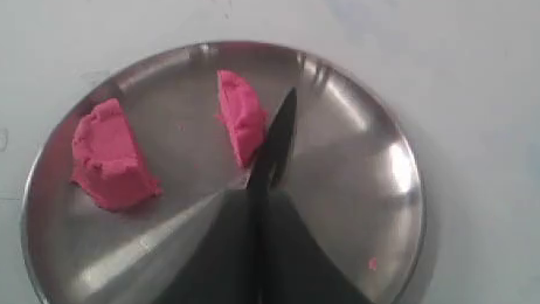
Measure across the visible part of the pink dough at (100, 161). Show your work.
True span ≈ 4.7 cm
Opposite edges: (72, 176), (136, 145)
Apparent span = sqrt((136 - 72)^2 + (176 - 145)^2) = 71 px
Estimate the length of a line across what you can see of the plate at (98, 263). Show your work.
True span ≈ 26.1 cm
Opposite edges: (22, 215), (414, 158)
Apparent span = sqrt((414 - 22)^2 + (215 - 158)^2) = 396 px
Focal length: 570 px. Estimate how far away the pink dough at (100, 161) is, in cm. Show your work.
Depth = focal length * true span / apparent span = 570 * 4.7 / 71 = 37.7 cm
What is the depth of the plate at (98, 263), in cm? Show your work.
Depth = focal length * true span / apparent span = 570 * 26.1 / 396 = 37.6 cm
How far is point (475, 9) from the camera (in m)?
0.511
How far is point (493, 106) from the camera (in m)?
0.435
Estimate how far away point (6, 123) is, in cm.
43.9
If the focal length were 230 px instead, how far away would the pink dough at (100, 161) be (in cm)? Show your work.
Depth = focal length * true span / apparent span = 230 * 4.7 / 71 = 15.2 cm
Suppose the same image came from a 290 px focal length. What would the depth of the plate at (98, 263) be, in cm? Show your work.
Depth = focal length * true span / apparent span = 290 * 26.1 / 396 = 19.1 cm
